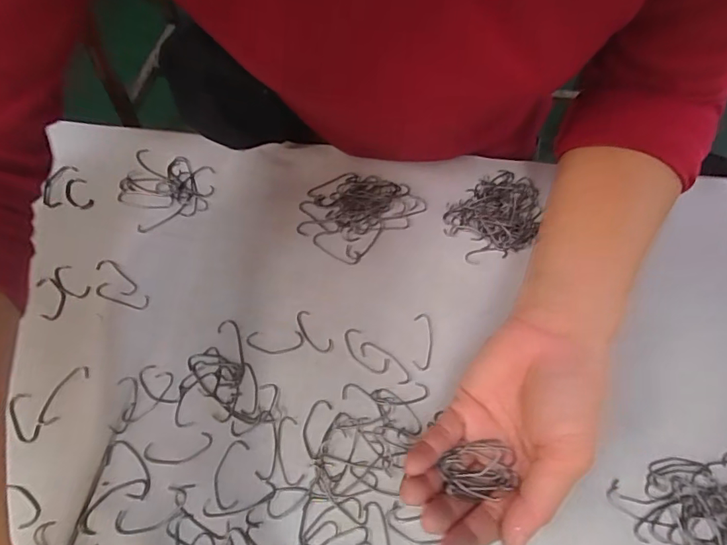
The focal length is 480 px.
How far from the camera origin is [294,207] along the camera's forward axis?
39.6cm

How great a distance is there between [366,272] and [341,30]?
0.18m

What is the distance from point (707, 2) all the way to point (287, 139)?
12.15 inches

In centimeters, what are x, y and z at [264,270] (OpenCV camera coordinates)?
(-7.5, -0.2, 36.3)

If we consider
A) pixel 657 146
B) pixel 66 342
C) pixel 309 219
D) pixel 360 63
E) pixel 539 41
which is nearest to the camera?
pixel 539 41

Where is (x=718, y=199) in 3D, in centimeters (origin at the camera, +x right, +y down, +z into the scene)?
(29.8, -6.1, 40.4)

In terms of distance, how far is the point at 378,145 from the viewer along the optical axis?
38.2 cm

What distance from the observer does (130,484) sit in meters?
0.28

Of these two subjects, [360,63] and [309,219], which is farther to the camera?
[309,219]

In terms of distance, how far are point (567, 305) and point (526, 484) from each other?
3.59 inches

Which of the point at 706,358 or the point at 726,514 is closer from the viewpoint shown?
the point at 726,514

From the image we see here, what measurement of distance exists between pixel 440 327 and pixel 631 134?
174 mm

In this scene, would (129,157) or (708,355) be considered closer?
(708,355)

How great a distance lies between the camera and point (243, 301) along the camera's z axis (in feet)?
1.14

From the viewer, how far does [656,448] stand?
0.970 feet

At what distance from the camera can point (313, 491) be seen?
10.93 inches

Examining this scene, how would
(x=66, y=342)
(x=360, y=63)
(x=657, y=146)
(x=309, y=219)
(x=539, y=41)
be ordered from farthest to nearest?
(x=309, y=219) → (x=66, y=342) → (x=657, y=146) → (x=360, y=63) → (x=539, y=41)

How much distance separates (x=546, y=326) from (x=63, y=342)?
0.31 meters

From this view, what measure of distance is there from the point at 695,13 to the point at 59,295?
431 mm

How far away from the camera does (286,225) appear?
0.39 meters

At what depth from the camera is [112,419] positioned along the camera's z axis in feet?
0.98

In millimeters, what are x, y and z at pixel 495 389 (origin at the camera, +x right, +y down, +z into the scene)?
(71, 63, 261)

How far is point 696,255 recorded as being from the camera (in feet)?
1.23
